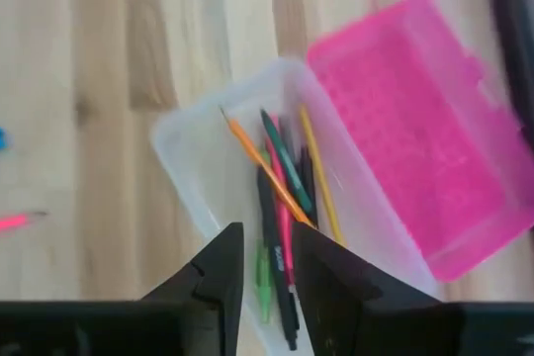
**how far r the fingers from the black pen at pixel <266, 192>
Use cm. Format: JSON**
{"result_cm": 14.3}

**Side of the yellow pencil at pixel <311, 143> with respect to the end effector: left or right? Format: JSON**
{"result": "right"}

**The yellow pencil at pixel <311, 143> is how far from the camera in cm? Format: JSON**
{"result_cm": 26.7}

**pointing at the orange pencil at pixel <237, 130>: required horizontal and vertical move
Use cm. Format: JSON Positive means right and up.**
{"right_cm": -1.0, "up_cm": 0.1}

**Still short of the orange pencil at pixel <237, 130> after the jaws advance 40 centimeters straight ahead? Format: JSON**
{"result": false}

